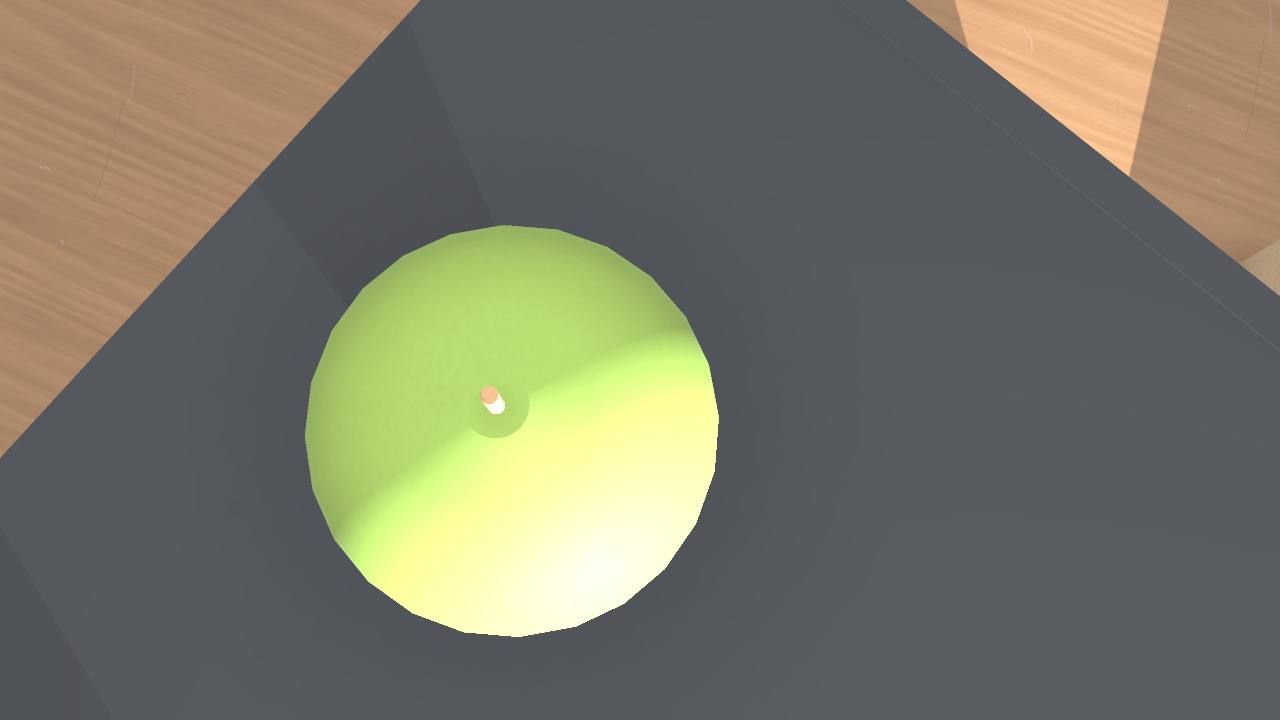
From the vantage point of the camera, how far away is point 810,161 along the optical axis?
0.29m

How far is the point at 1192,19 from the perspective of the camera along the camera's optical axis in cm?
75.5

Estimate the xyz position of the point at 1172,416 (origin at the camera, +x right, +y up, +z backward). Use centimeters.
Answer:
(9.4, -1.0, -28.1)

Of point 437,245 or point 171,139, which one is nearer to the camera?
point 437,245

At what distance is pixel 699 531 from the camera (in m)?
0.28

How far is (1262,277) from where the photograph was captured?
694mm

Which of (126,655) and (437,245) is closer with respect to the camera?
(437,245)

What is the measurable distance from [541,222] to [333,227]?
0.123 ft

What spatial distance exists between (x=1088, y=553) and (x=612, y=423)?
10.1cm

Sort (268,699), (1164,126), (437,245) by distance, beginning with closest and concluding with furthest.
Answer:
(437,245), (268,699), (1164,126)

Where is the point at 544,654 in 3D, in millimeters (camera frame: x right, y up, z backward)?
(-17, -51, -275)

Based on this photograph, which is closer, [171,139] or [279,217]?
[279,217]

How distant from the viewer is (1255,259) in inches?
27.95

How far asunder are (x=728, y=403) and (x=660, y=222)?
35mm

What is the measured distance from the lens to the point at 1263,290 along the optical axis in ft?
0.93

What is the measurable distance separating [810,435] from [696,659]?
44 millimetres

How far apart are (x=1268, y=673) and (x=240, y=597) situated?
0.586 ft

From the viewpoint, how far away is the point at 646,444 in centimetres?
22.7

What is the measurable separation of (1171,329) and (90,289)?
57.4 cm

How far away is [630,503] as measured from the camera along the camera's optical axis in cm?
22.7

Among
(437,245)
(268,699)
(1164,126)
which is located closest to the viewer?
(437,245)

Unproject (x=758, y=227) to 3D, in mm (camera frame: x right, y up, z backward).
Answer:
(21, 24, -286)

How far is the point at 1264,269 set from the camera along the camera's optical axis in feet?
2.28
